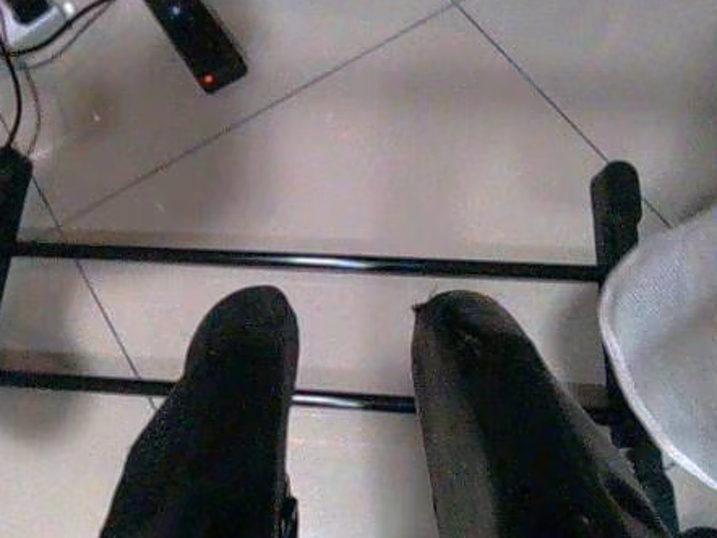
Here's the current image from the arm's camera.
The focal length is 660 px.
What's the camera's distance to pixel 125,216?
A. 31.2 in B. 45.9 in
A.
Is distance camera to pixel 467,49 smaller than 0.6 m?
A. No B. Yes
A.
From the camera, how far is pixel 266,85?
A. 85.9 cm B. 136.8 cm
A.
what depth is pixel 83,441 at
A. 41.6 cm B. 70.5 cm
B.
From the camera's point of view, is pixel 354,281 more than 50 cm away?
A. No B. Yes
B.
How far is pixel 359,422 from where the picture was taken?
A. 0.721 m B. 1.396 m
A.
